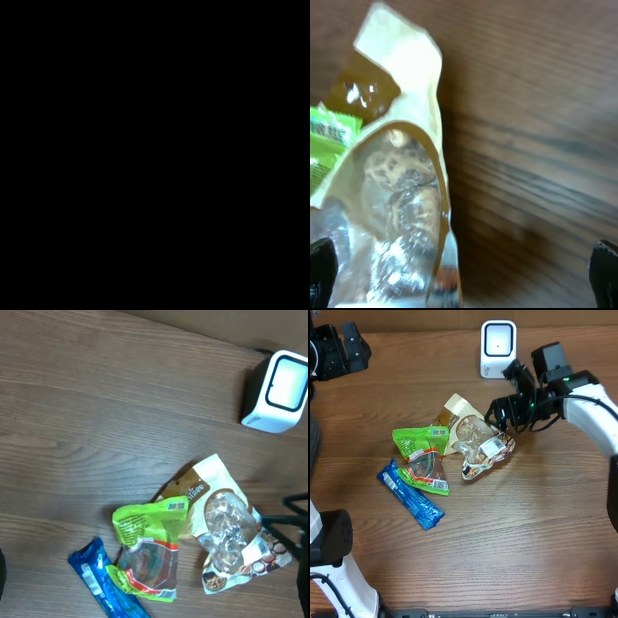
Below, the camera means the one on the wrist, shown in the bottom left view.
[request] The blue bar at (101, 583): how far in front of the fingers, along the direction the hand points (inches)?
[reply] The remaining forward travel before the fingers are even with the blue bar at (101, 583) is 9 inches.
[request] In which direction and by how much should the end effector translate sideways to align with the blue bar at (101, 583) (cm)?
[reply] Measured left/right from the fingertips, the blue bar at (101, 583) sits 7 centimetres left.
